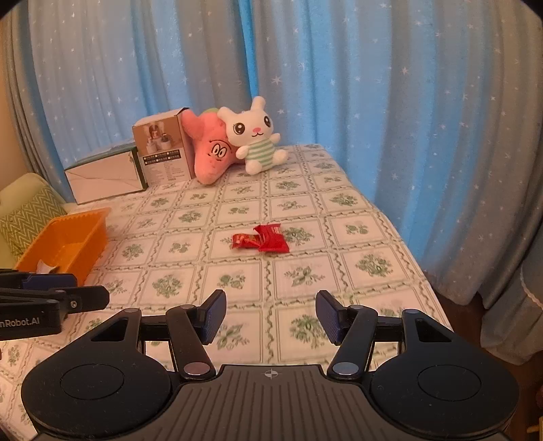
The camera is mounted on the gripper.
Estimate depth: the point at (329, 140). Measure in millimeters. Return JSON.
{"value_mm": 808}

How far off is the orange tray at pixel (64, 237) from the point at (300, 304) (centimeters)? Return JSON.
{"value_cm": 55.7}

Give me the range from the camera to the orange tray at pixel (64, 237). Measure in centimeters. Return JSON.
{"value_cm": 46.1}

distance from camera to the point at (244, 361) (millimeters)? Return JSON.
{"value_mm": 252}

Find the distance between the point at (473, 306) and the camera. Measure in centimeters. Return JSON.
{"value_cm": 98.3}

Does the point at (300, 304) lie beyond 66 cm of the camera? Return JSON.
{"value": false}

